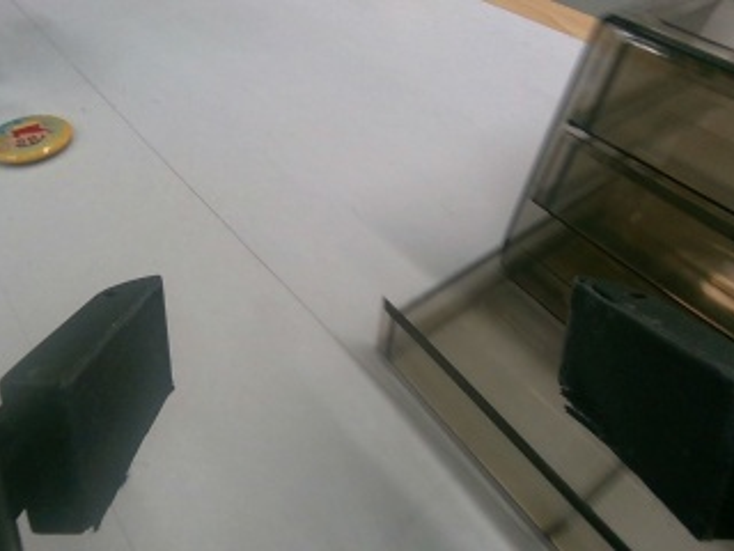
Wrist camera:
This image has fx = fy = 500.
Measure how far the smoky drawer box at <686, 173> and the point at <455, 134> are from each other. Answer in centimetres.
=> 15.1 centimeters
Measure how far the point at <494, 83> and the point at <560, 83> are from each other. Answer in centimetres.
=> 4.5 centimeters
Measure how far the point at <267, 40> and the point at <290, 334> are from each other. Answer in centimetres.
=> 24.4 centimeters
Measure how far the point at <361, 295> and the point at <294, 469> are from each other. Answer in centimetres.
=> 7.5 centimeters
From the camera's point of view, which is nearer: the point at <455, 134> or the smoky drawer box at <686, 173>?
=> The smoky drawer box at <686, 173>
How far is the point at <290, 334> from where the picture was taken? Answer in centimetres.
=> 18.9 centimeters
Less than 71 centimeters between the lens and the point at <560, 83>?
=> Yes
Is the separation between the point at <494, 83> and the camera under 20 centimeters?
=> No
